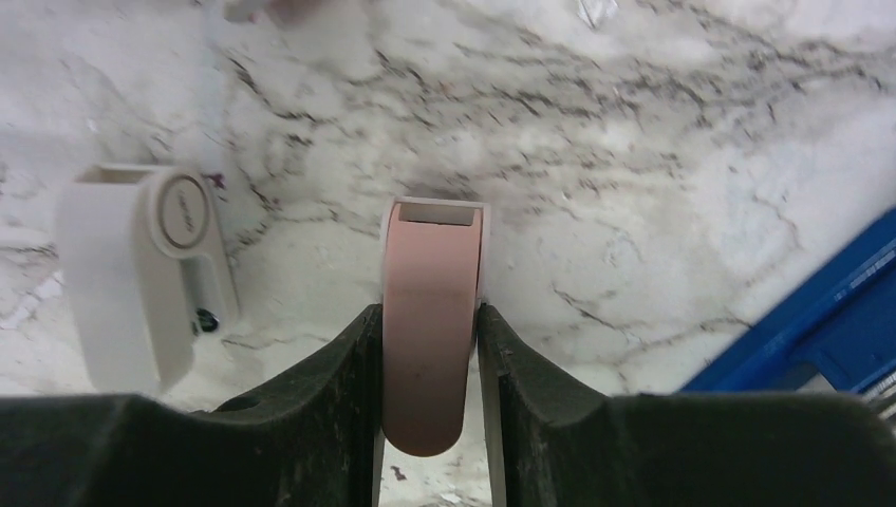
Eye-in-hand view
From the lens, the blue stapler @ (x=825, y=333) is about 12.8 cm away.
